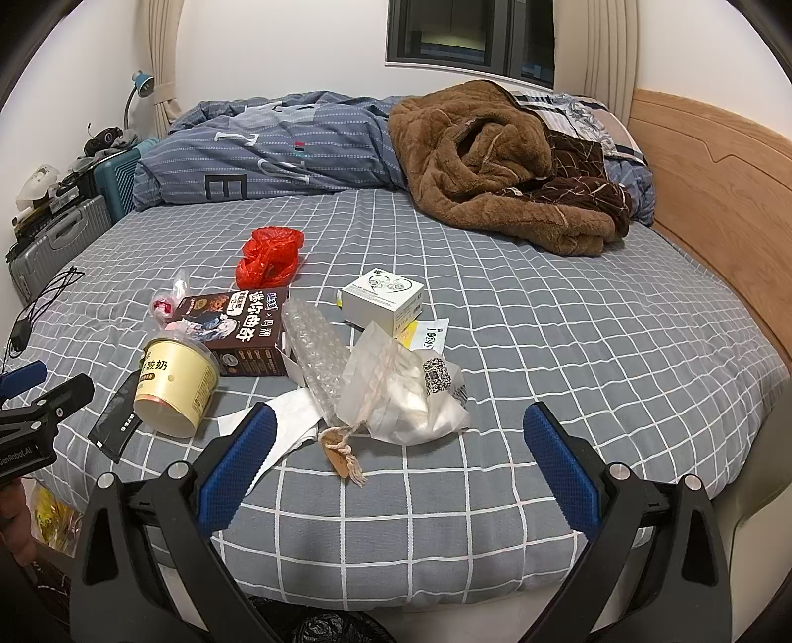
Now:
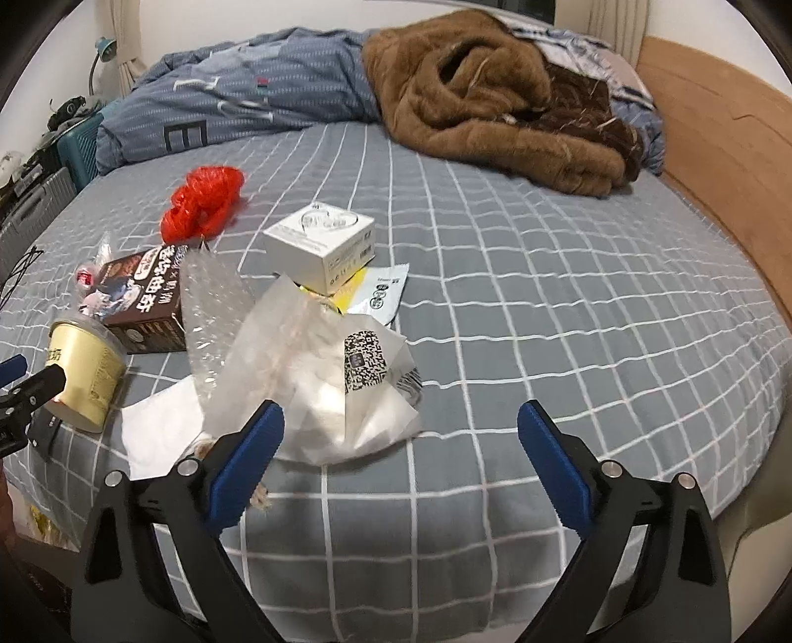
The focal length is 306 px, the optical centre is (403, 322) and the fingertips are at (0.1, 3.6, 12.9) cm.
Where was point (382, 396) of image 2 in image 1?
[446, 400]
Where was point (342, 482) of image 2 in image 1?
[418, 462]
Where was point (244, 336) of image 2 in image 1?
[359, 360]
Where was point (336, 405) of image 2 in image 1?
[418, 405]
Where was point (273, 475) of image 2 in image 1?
[366, 458]
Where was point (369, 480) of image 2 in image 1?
[435, 459]
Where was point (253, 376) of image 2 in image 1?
[367, 385]
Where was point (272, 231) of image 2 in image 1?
[348, 289]
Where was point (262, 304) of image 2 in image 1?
[365, 340]
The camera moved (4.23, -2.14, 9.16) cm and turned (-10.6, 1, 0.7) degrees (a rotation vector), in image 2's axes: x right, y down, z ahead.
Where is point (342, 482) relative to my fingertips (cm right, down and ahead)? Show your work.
Match in image 1: (418, 462)
Lens distortion: large, but it has little effect on this depth
With the camera's turn undone = (418, 462) rotated by (10.6, -1, -0.7) degrees = (413, 398)
Parallax in y = 398 − 482 = -84 px
Pixels from centre = 398 − 322 = 76 px
Depth = (focal length × move down − pixels from centre × move ahead) ÷ parallax = (306 × (-2.14) − 76 × 9.16) ÷ (-84) = (-654.84 − 696.16) ÷ (-84) = -1351 ÷ (-84) = 16.1 cm
Right of the camera ≈ -3.6 cm
Down from the camera ≈ 9.5 cm
Offset = (right, down, depth) − fingertips = (-3.6, 9.5, 16.1) − (0.1, 3.6, 12.9) = (-3.7, 5.9, 3.2) cm
Between the fingers? no
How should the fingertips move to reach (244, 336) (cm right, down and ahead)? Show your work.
Match in image 1: (359, 360)
Lens distortion: too large to triangulate
Estimated depth ≈ 14.7 cm
Right of the camera ≈ -8.5 cm
Down from the camera ≈ 0.7 cm
Offset = (right, down, depth) − fingertips = (-8.5, 0.7, 14.7) − (0.1, 3.6, 12.9) = (-8.6, -2.9, 1.8) cm
Between the fingers? no
